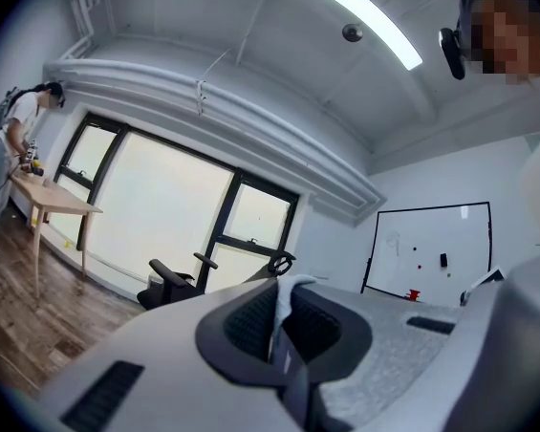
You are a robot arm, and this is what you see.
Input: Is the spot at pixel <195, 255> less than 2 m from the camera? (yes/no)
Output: Yes
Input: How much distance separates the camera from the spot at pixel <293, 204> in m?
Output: ~2.05 m
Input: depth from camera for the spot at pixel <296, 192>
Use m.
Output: ~2.01 m
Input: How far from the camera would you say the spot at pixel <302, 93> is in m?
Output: ~1.73 m
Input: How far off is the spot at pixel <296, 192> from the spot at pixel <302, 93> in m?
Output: ~1.55 m
